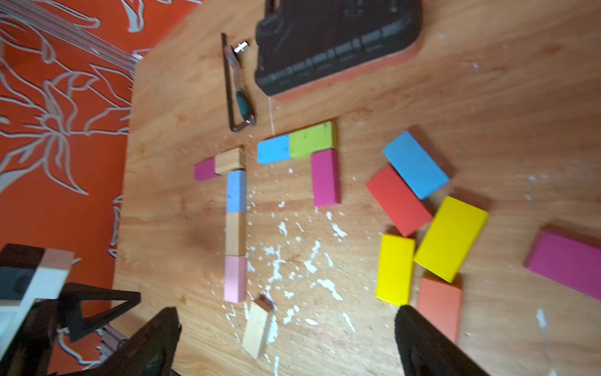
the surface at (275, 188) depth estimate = 33 centimetres
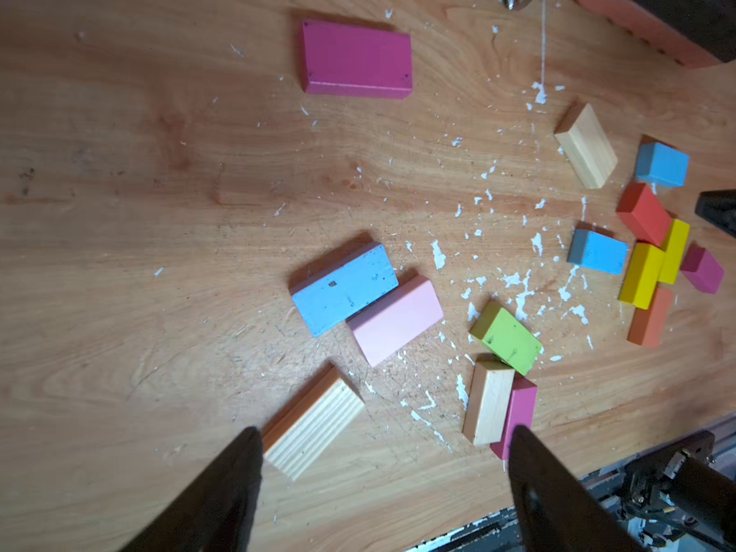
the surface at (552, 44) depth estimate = 22 centimetres
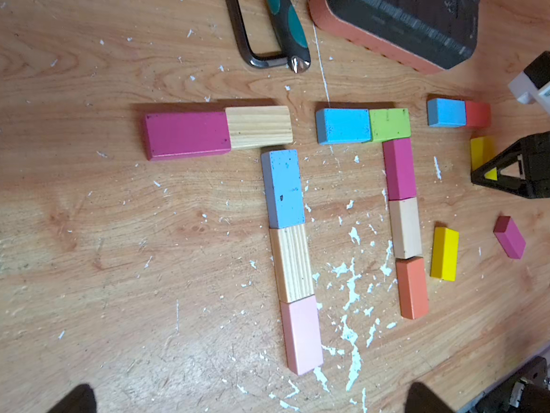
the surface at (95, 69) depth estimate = 20 centimetres
